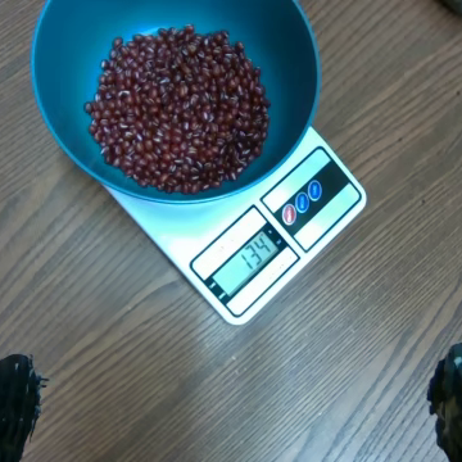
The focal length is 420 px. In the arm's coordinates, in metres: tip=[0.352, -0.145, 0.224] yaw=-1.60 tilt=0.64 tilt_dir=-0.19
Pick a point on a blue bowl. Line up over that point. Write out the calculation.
Blue bowl: at (81, 25)
Going straight down, the gripper lands at: (203, 327)
Error right in the image ~ -0.086 m
Error up in the image ~ 0.193 m
Image right, in the arm's axes = (cos(yaw), sin(yaw)) = (cos(-1.60), sin(-1.60)) = (-0.029, -1.000)
Image up, in the arm's axes = (-sin(yaw), cos(yaw)) = (1.000, -0.029)
Move = error right * image right + error up * image up = -0.086 * (-0.029, -1.000) + 0.193 * (1.000, -0.029) = (0.195, 0.080) m
Target = tip + move = (0.352, -0.145) + (0.195, 0.080) = (0.547, -0.065) m
Distance to move = sqrt(0.195**2 + 0.080**2) = 0.211 m
Lined up already (within 0.02 m)? 0.211 >= 0.02, so no
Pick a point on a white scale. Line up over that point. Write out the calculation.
White scale: at (241, 241)
Going straight down, the gripper lands at: (203, 327)
Error right in the image ~ 0.026 m
Error up in the image ~ 0.065 m
Image right, in the arm's axes = (cos(yaw), sin(yaw)) = (cos(-1.60), sin(-1.60)) = (-0.029, -1.000)
Image up, in the arm's axes = (-sin(yaw), cos(yaw)) = (1.000, -0.029)
Move = error right * image right + error up * image up = 0.026 * (-0.029, -1.000) + 0.065 * (1.000, -0.029) = (0.064, -0.028) m
Target = tip + move = (0.352, -0.145) + (0.064, -0.028) = (0.416, -0.173) m
Distance to move = sqrt(0.064**2 + (-0.028)**2) = 0.070 m
Lined up already (within 0.02 m)? 0.070 >= 0.02, so no
